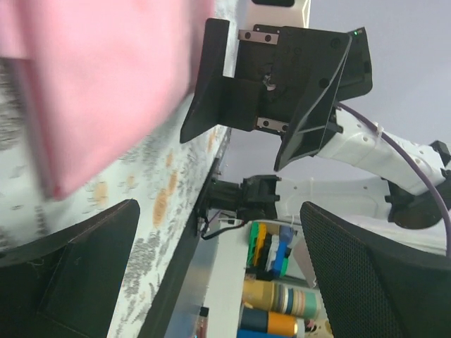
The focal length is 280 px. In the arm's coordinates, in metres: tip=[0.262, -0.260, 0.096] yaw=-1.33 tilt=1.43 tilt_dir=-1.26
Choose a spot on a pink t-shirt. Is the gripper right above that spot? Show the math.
Pink t-shirt: pixel (91, 77)
Where the gripper would land: (86, 188)
Gap right in the picture ≈ 0.013 m
Gap up in the picture ≈ 0.063 m
Picture right, in the arm's axes = (cos(yaw), sin(yaw)) = (cos(-1.33), sin(-1.33)) = (0.238, -0.971)
Picture up, in the arm's axes = (-sin(yaw), cos(yaw)) = (0.971, 0.238)
Move = gap right · picture right + gap up · picture up = 0.013 · (0.238, -0.971) + 0.063 · (0.971, 0.238) = (0.064, 0.002) m
Goal = tip + move = (0.262, -0.260) + (0.064, 0.002) = (0.326, -0.258) m
Distance to move = √(0.064² + 0.002²) = 0.064 m
Lined up (within 0.02 m)? 0.064 ≥ 0.02, so no
